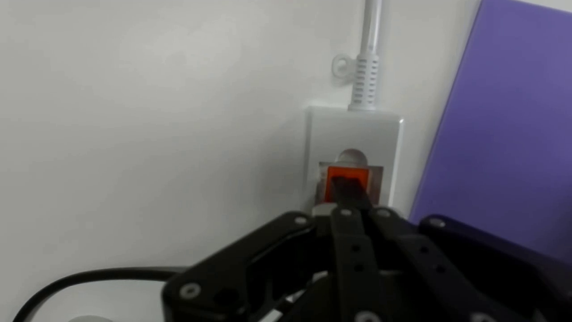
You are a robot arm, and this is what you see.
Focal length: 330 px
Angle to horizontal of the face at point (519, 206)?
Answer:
1°.
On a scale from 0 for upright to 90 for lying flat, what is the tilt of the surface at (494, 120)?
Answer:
90°.
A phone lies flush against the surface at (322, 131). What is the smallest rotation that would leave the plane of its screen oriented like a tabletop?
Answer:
4°.
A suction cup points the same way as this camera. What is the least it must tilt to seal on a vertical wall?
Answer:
77°.
